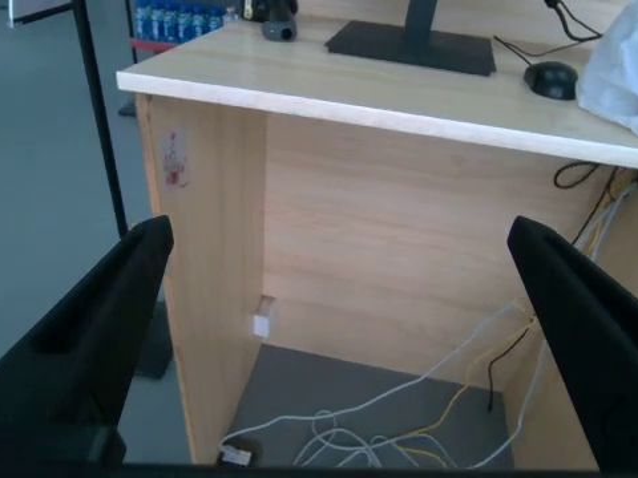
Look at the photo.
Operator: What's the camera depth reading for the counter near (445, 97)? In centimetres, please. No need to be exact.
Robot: Around 47 cm
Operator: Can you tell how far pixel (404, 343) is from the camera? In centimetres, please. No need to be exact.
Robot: Around 123 cm
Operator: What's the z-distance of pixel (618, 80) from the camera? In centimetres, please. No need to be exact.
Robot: Around 44 cm
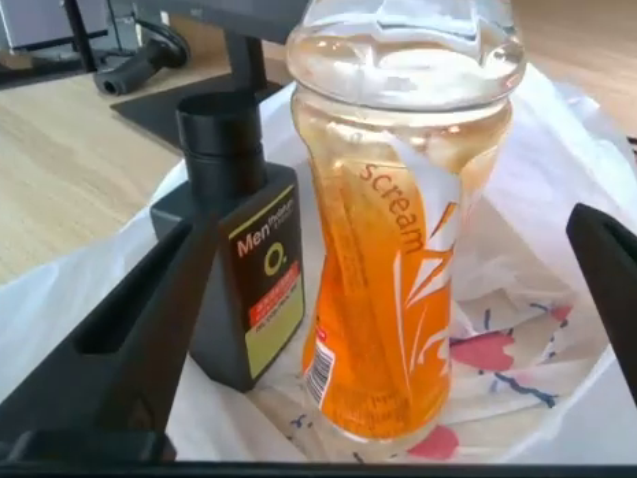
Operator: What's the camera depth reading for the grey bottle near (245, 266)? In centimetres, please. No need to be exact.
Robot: Around 19 cm
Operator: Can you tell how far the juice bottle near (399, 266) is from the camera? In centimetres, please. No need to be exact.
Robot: Around 13 cm
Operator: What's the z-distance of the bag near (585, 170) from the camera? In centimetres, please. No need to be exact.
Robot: Around 20 cm
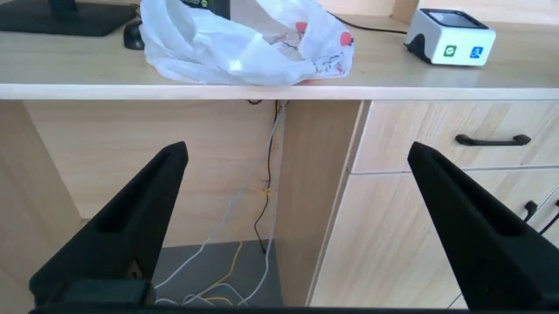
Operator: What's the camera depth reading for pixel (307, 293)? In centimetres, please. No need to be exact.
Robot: Around 74 cm
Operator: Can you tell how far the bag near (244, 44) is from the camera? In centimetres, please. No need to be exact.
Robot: Around 25 cm
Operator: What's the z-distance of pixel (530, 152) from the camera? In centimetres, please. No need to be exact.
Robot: Around 50 cm
